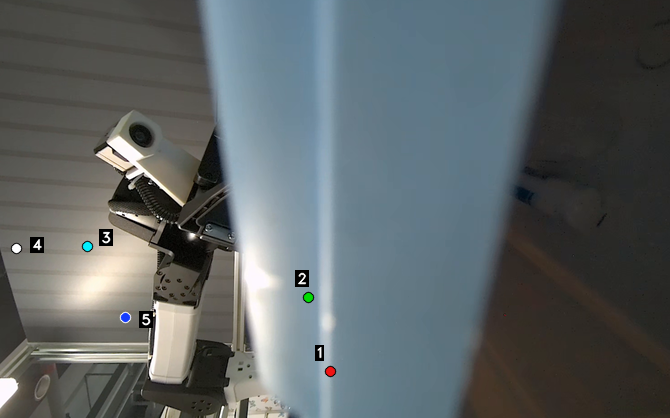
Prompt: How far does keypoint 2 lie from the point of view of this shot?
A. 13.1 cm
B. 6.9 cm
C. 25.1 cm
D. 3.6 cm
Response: B.

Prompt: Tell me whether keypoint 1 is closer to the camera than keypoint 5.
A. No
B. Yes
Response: B.

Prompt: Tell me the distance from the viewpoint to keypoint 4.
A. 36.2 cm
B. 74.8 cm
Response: B.

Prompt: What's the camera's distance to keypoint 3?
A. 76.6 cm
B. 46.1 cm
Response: A.

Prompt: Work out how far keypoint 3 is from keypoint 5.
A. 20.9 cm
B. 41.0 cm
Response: A.

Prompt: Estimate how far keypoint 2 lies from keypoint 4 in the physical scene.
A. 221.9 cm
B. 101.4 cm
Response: B.

